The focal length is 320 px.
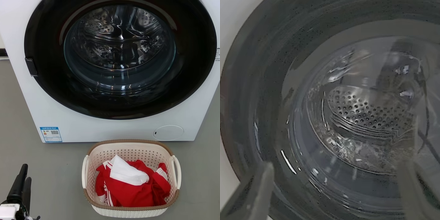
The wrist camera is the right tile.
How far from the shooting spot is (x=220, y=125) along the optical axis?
48.3cm

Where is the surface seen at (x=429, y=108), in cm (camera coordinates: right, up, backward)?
(15.5, 0.3, -49.1)

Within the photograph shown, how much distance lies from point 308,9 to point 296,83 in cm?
11.3

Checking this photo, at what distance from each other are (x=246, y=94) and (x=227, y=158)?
149 mm

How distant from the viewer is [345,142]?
542mm

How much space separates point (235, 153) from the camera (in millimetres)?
498

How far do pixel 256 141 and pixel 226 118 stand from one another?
57 mm

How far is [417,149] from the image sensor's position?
52.5 centimetres

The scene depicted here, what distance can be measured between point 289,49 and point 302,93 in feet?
0.248

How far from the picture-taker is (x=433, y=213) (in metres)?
0.076

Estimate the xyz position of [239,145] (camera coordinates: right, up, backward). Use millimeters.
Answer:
(-141, -55, -491)

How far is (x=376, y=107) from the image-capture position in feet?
1.663

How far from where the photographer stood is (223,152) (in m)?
0.539

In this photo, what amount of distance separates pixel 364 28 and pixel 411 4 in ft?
0.222

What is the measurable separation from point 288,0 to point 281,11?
0.018 meters

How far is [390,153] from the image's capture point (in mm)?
540

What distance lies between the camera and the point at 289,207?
1.736 ft

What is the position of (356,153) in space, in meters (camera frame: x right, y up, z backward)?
(0.045, -0.075, -0.550)
